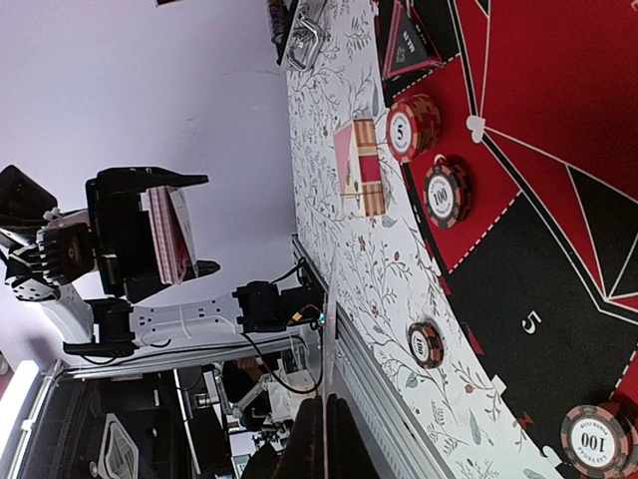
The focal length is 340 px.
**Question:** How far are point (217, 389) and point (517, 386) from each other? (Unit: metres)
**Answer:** 0.994 m

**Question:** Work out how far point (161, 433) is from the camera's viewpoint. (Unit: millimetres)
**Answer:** 4547 mm

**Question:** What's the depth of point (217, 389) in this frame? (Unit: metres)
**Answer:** 0.962 m

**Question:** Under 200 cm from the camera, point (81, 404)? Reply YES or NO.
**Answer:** NO

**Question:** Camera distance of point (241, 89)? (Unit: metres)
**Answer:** 0.652 m

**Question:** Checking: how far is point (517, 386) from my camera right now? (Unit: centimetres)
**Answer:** 16.0 cm

